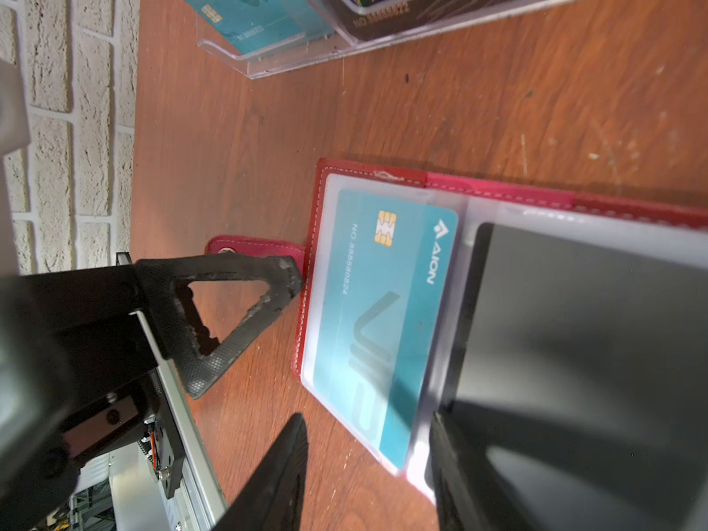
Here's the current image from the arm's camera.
Nudging the dark grey credit card @ 604,344 so it sits nearer the image's vertical centre line means moving it which way, left or right? Format: JSON
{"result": "left"}
Suppose the frame were flipped horizontally; would the dark grey credit card @ 604,344 then be leftward of the teal card @ 375,299? Format: JSON
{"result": "yes"}
To bring the camera into contact with one of the dark grey credit card @ 604,344 or the teal card @ 375,299, which needs more travel? Format: JSON
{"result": "the teal card"}
In the OpenGL convention, where the camera looks down the negative z axis, which object has a z value nearer to zero, the dark grey credit card @ 604,344 or the teal card @ 375,299? Format: JSON
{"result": "the dark grey credit card"}
